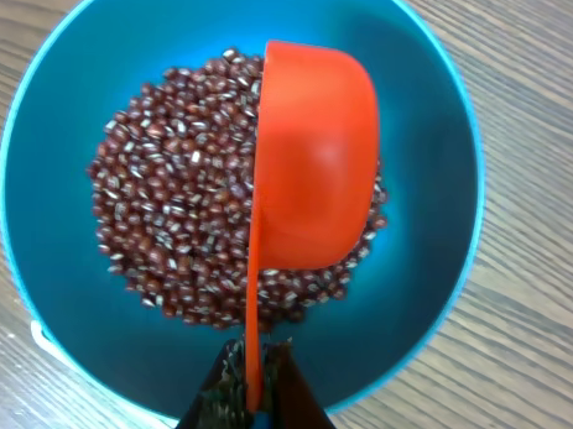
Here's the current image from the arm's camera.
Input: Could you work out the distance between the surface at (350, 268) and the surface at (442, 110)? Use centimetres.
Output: Straight line: 8.2 centimetres.
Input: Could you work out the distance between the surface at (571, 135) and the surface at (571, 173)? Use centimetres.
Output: Straight line: 2.1 centimetres.
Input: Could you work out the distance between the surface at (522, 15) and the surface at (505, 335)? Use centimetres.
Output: Straight line: 18.0 centimetres.
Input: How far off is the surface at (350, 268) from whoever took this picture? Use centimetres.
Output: About 18.9 centimetres.
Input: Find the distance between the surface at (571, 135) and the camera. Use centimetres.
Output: It's about 22.8 centimetres away.
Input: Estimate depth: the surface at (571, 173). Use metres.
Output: 0.228 metres or so.
